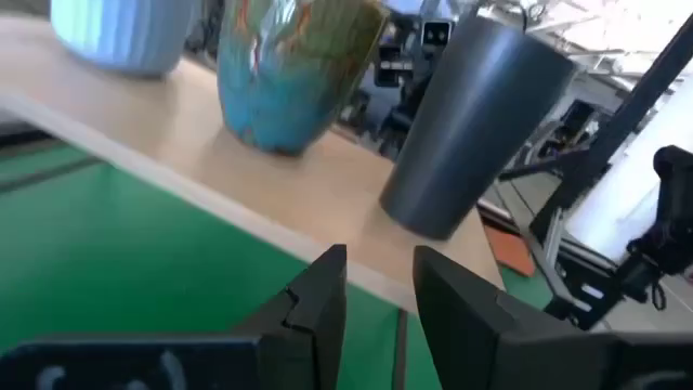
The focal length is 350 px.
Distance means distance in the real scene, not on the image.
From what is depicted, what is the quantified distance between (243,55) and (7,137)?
34.2cm

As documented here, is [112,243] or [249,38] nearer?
[249,38]

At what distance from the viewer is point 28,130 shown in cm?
39.2

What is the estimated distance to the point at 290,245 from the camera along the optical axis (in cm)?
18.5

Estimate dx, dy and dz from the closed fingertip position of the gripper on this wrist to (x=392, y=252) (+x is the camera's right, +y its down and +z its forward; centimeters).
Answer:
(1.6, 1.4, 10.2)

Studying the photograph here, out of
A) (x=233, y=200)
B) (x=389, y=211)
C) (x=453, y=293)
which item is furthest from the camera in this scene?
(x=389, y=211)

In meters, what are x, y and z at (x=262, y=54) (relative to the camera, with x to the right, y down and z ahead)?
(-0.051, -0.085, 0.206)

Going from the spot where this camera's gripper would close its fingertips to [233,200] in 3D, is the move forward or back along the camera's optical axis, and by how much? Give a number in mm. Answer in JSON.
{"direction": "forward", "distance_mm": 74}

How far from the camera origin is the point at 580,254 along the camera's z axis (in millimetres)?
874

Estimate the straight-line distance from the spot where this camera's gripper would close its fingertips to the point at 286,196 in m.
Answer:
0.12

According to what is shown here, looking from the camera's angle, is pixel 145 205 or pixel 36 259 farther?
pixel 145 205

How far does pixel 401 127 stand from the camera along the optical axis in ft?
2.47

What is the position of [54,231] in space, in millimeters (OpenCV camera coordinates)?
(-259, 29, 305)

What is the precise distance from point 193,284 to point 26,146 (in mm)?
258

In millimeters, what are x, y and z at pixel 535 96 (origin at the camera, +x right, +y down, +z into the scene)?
(99, -54, 186)

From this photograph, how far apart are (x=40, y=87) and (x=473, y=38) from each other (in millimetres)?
241

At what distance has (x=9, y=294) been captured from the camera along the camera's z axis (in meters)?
0.25

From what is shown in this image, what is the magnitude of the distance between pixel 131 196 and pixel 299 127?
26.0 centimetres

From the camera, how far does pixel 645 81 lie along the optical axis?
64.9cm

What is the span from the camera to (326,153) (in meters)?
0.31

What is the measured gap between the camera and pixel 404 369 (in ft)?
1.03

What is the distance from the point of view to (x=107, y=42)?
24.0 cm

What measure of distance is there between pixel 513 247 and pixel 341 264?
54.5 cm

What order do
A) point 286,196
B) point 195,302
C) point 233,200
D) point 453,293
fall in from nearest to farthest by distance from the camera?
point 453,293
point 233,200
point 286,196
point 195,302

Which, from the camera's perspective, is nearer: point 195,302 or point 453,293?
point 453,293

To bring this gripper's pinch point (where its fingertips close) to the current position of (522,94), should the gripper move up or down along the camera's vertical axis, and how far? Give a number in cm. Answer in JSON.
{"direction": "up", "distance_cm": 7.4}

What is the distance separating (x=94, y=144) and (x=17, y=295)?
15.8cm
